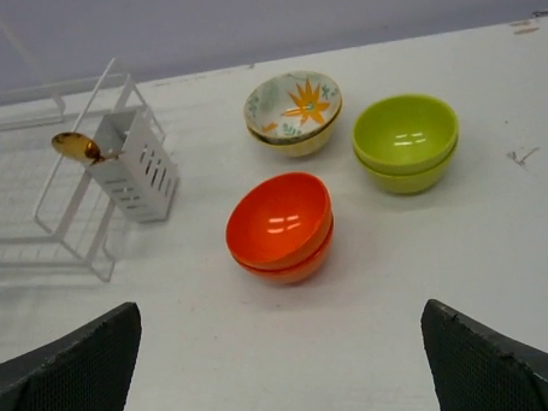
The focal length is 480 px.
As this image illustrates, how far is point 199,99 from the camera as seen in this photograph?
0.750 meters

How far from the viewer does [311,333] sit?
461mm

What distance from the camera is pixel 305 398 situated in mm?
422

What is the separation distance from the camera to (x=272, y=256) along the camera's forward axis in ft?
1.611

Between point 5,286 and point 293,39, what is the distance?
54.6cm

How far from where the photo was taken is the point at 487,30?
677 millimetres

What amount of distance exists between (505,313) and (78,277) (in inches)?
19.02

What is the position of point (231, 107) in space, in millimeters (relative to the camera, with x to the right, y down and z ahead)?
(-62, -143, 715)

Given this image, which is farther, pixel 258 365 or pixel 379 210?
pixel 379 210

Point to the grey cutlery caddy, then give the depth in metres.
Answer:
(135, 164), 0.539 metres

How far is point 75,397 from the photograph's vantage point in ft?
0.328

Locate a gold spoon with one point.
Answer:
(77, 147)

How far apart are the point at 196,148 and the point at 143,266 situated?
0.193m

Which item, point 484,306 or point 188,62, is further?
point 188,62

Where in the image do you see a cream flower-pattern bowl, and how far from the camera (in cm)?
(293, 111), 63.2 cm

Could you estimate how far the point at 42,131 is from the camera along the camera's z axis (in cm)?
80.8

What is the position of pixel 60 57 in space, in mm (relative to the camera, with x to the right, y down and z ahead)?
(-358, -248, 819)

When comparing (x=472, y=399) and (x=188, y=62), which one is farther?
(x=188, y=62)

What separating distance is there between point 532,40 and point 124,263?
61.0 centimetres

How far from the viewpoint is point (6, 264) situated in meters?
0.562
